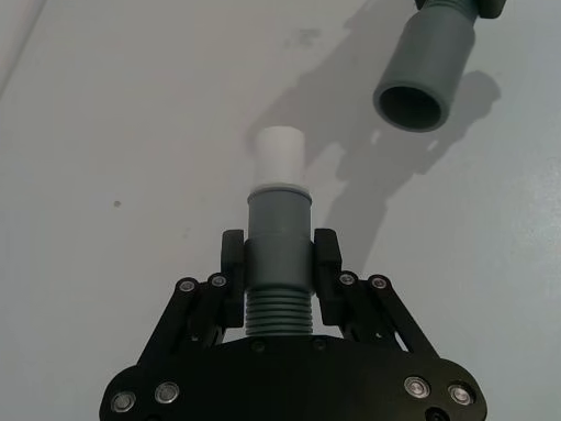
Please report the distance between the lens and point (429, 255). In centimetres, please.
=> 23.2 centimetres
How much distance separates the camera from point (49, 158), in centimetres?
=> 35.9 centimetres
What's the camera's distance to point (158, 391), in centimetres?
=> 9.9 centimetres
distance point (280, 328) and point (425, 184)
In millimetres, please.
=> 140 millimetres
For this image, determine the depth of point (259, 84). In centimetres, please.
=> 32.1 centimetres
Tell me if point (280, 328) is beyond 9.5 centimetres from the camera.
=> yes
